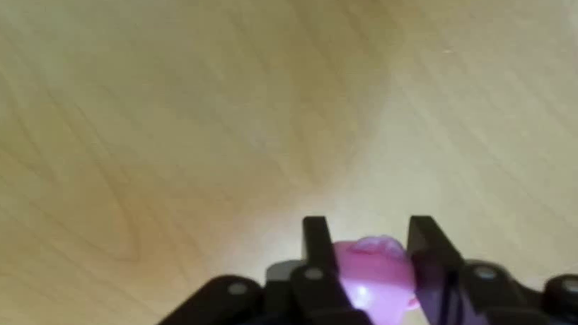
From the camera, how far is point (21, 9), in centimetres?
It's roughly 22.2 cm from the lens.
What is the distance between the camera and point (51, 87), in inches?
Looks like 9.3 in.
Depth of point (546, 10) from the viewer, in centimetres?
Somewhere near 22.4 cm.
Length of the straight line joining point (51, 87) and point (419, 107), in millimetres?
That's roughly 168 mm.
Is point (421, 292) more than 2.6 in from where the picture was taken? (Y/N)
Y
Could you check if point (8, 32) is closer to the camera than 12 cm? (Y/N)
N
